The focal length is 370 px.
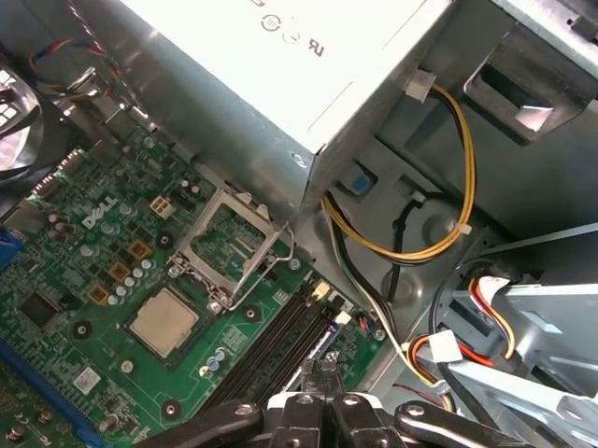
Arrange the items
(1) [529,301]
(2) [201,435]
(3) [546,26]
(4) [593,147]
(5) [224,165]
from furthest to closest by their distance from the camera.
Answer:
(5) [224,165], (1) [529,301], (4) [593,147], (3) [546,26], (2) [201,435]

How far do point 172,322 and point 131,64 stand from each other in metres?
0.148

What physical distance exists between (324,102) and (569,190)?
0.150 metres

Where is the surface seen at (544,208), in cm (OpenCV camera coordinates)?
(14.2, -1.2, 21.1)

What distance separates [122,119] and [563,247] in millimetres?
266

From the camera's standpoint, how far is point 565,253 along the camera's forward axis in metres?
0.175

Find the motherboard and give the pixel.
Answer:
[85,309]

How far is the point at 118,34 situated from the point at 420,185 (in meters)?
0.213

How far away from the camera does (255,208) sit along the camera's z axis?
0.742 ft

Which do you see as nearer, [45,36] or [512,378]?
[512,378]

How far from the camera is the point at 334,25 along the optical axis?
0.123 meters

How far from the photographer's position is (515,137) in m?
0.126

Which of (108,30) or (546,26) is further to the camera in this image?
(108,30)

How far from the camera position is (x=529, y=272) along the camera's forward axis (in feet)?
0.621

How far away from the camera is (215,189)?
0.841 ft

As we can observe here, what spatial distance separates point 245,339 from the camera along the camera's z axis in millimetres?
238

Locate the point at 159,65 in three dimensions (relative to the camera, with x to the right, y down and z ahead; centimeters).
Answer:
(-5.6, -6.7, 15.0)

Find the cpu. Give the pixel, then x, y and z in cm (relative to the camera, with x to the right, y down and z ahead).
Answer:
[165,320], at (-8.2, 5.7, 23.0)

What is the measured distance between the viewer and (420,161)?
0.268 m
